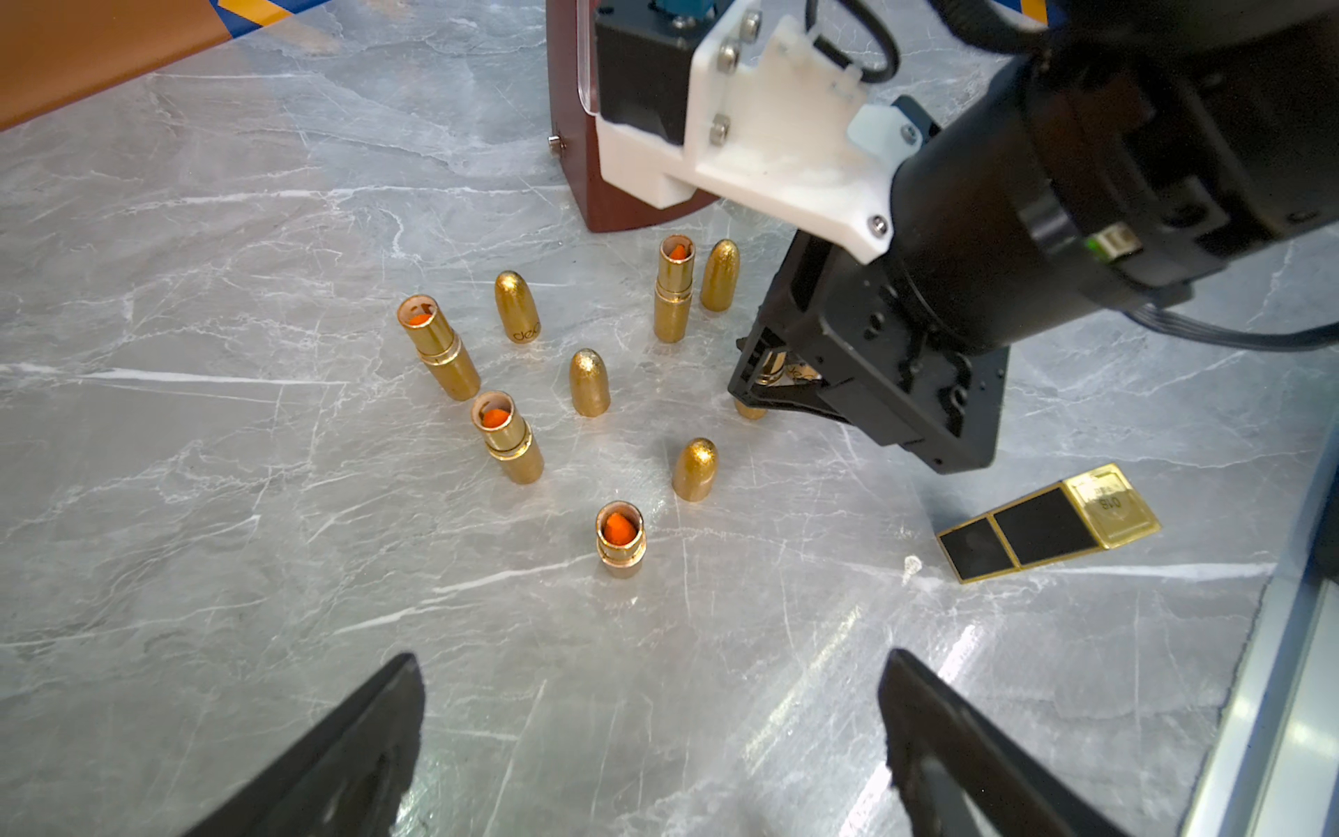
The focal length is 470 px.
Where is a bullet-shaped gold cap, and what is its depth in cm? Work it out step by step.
Position in the image: (518, 312)
Edge pixels: (504, 271), (527, 342)
Size in pixels = √((527 - 504)² + (342 - 271)²) = 75 px
Actual size ≈ 3.8 cm
Depth = focal length × actual size / size in pixels = 470 × 3.8 / 75 = 23.8 cm
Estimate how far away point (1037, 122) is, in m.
0.097
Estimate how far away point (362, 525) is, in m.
0.214
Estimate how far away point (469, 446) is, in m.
0.232
